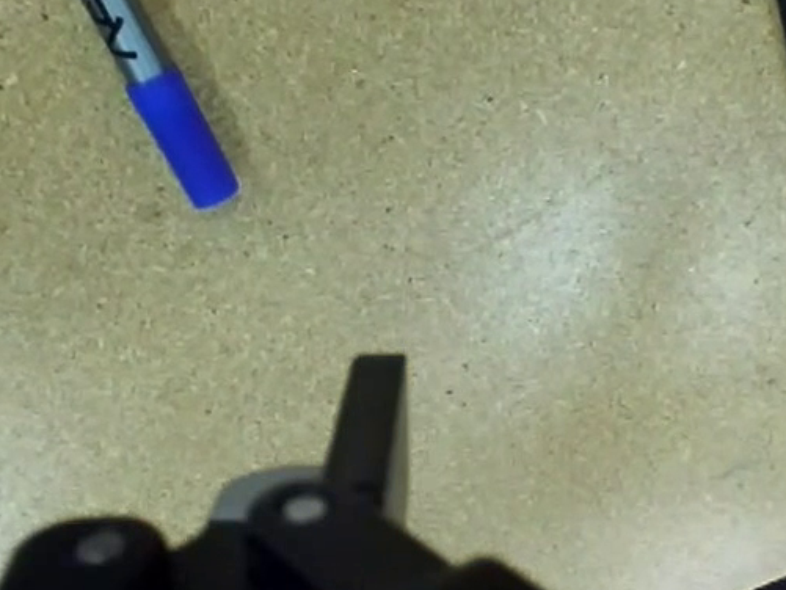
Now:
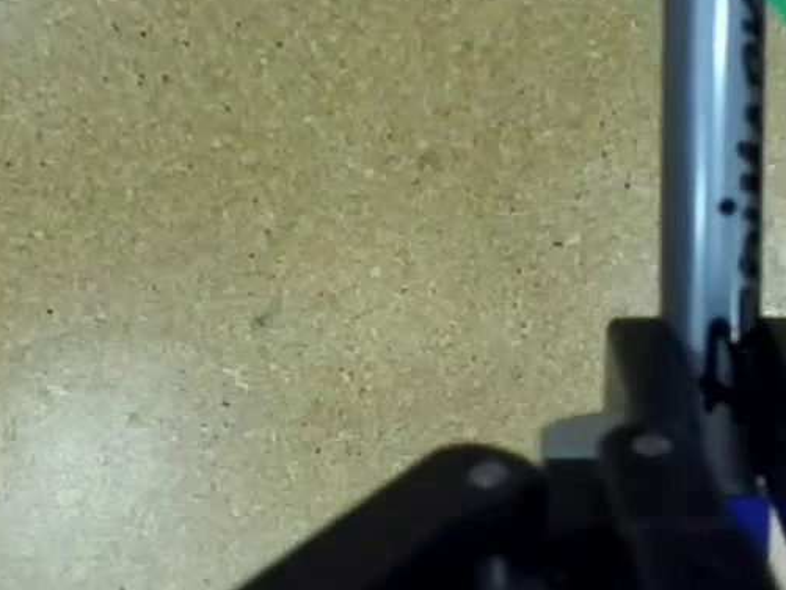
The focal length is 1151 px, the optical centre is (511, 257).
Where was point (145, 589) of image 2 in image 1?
out of view
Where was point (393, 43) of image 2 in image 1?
out of view
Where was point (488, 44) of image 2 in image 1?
out of view
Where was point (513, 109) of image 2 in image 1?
out of view
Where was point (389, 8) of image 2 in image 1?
out of view
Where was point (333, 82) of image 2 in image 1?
out of view
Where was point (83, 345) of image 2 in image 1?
out of view
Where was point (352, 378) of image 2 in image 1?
out of view
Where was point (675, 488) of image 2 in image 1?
on the gripper
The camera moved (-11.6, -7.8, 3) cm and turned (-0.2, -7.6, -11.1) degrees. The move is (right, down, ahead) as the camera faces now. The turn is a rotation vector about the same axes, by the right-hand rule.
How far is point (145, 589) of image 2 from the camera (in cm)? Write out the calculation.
Match in image 1: out of view, so can't triangulate
Depth: about 42.2 cm
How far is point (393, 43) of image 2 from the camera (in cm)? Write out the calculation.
Match in image 1: out of view, so can't triangulate
Depth: about 33.4 cm
